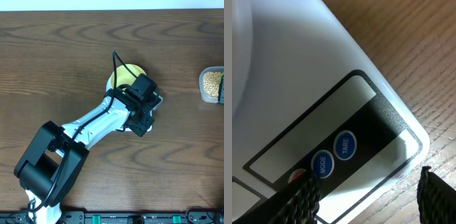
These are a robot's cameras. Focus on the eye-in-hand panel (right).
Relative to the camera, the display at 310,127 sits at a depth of 90 mm.
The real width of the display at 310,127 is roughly 13 mm.
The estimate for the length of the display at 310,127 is 64 mm.
